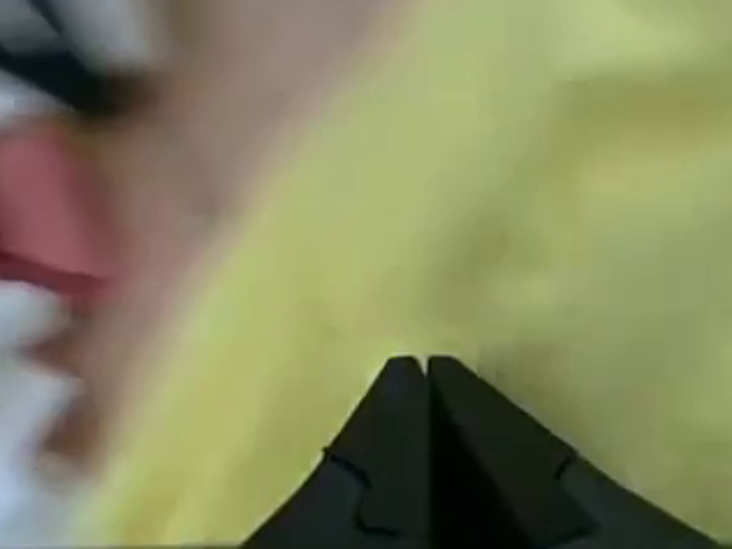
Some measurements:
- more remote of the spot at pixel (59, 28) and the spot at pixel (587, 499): The spot at pixel (59, 28)
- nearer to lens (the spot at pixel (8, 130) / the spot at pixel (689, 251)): The spot at pixel (689, 251)
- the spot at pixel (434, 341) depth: 18.4 centimeters
